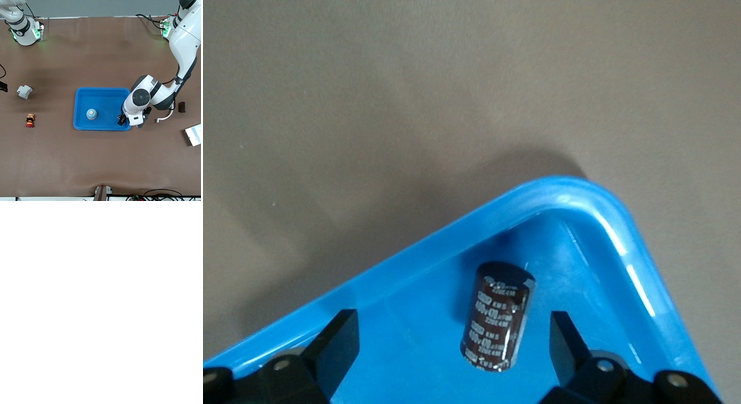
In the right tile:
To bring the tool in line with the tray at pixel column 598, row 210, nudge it right.
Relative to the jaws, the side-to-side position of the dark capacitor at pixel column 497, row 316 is 2.1 cm to the right.
